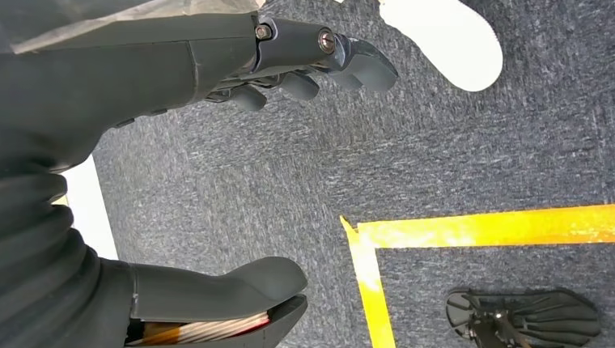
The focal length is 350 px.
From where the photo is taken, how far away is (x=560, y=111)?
0.56 meters

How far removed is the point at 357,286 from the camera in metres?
0.86

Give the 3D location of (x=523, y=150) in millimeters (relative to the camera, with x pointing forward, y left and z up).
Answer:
(598, -371, 41)

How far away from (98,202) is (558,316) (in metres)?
1.75

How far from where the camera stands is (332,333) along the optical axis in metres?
0.94

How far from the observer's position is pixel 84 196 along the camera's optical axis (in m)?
1.58

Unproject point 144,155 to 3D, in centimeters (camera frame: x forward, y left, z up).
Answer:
(132.8, 62.7, 7.0)

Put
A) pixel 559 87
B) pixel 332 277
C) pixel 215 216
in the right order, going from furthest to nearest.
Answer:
1. pixel 215 216
2. pixel 332 277
3. pixel 559 87

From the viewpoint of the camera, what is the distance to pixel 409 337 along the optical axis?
0.81 m

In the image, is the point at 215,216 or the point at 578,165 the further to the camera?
the point at 215,216

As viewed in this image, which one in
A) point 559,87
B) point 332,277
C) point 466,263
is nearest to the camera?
point 559,87

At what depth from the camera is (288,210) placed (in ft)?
3.11

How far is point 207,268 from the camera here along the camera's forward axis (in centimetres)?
123.0

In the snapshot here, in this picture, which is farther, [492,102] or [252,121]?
[252,121]

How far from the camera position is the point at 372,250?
0.82 m

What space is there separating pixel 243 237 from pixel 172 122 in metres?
0.47

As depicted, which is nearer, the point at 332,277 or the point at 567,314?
the point at 567,314

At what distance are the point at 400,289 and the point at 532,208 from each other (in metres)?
0.33

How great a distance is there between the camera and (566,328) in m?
0.60

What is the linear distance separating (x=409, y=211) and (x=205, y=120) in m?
0.68

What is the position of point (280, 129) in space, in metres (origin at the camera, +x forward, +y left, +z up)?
(0.908, 0.071, 0.117)

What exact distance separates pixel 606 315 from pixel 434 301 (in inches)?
11.22

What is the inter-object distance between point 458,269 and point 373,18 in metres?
0.54
